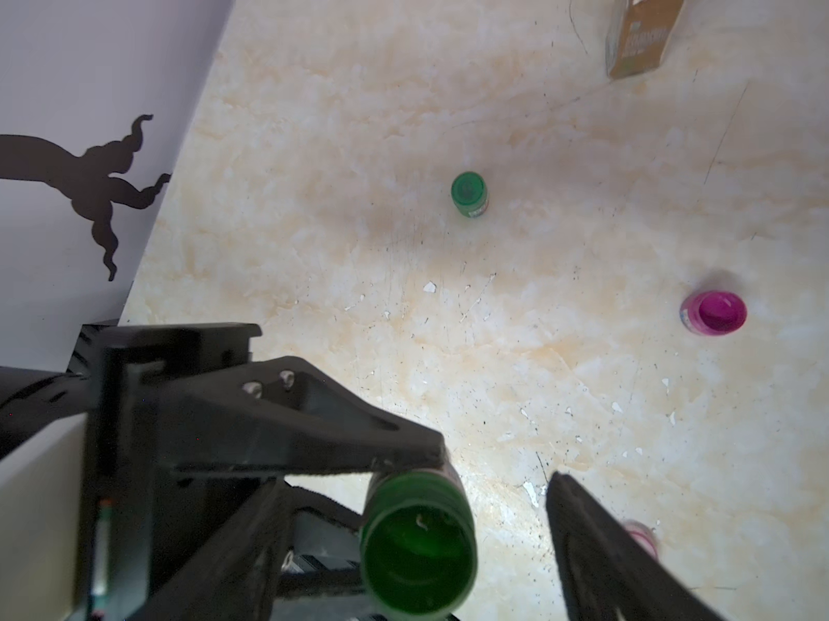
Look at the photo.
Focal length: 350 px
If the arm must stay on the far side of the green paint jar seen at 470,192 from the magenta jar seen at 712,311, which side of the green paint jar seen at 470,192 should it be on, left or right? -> Left.
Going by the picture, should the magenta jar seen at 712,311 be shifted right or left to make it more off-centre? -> Right.
